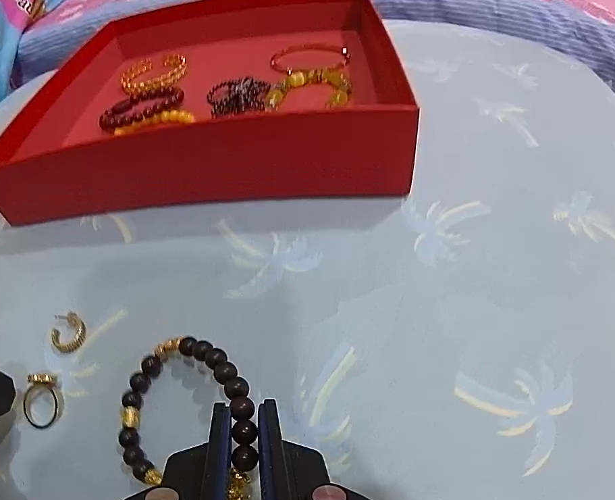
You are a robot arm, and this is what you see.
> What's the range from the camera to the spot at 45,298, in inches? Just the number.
7.0
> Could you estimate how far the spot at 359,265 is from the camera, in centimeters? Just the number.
17.7
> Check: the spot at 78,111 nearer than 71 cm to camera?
Yep
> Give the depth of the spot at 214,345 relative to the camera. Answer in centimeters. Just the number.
15.7
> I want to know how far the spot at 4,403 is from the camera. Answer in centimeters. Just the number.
12.6
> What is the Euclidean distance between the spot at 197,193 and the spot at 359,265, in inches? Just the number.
3.4
